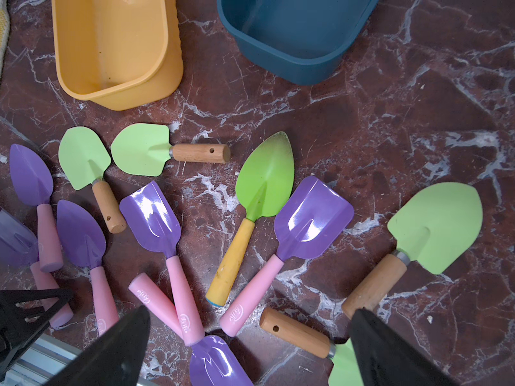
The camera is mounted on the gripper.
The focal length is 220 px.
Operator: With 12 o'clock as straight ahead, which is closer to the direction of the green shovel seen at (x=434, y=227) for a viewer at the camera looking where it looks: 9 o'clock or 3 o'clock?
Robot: 3 o'clock
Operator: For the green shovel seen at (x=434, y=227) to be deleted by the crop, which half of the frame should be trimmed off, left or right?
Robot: right
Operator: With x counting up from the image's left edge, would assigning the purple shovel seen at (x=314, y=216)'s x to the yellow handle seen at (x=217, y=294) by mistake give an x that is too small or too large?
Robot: too large
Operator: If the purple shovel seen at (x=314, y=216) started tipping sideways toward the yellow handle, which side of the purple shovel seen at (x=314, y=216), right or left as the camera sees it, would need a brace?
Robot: left
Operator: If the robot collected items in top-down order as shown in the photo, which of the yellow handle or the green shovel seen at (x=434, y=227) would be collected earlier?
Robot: the green shovel
